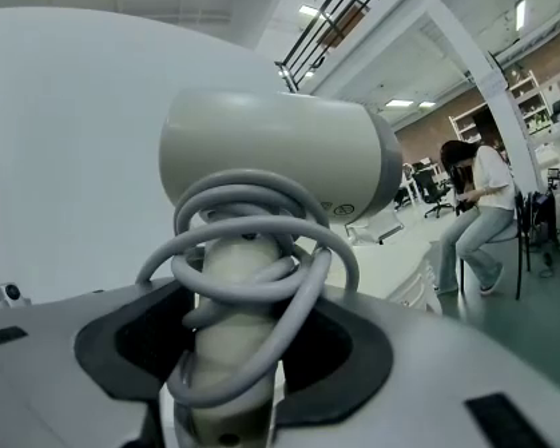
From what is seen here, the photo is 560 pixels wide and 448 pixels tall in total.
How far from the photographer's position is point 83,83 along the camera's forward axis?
0.461m

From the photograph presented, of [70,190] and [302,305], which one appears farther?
[70,190]

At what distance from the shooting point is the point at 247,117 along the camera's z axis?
0.289 ft

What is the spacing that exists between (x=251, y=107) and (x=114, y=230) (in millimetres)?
714

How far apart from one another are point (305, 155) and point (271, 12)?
493.2 centimetres

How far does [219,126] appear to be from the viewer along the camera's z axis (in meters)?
0.086

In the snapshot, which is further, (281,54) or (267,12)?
(281,54)

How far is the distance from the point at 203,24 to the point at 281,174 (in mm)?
5516

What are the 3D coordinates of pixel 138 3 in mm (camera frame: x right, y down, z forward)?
(-2636, -4324, 1839)

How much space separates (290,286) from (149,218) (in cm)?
70.2

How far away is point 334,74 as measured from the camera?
2418 millimetres

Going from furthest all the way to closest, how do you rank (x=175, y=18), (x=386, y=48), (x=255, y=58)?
(x=175, y=18)
(x=386, y=48)
(x=255, y=58)

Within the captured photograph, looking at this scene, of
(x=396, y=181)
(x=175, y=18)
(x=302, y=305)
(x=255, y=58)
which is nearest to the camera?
(x=302, y=305)

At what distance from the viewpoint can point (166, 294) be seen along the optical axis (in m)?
0.078

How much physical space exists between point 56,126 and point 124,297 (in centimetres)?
92.0

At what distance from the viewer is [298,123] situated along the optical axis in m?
0.093

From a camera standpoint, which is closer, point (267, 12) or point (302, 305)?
point (302, 305)

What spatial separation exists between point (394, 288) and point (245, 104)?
2.316 ft

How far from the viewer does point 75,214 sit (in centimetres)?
47.1

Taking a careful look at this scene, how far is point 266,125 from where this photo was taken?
3.54 inches

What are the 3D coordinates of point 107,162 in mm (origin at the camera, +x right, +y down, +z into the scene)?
(-616, -198, 537)

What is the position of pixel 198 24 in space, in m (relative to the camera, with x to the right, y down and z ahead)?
(-1.653, -4.464, 2.912)

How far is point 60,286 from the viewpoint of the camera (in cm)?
43.2
